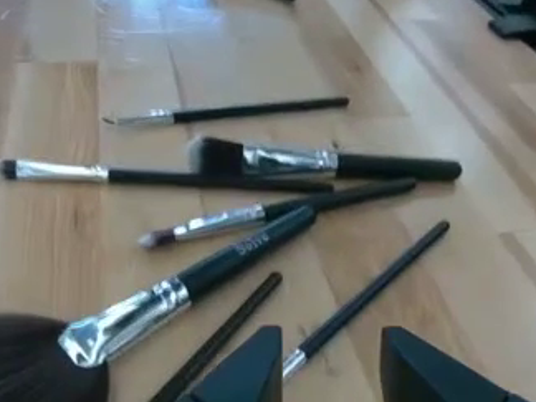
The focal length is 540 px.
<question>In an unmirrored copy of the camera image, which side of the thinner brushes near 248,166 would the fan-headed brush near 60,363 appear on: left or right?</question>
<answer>left</answer>
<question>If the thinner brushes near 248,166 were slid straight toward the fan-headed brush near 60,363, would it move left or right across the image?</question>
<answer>left</answer>
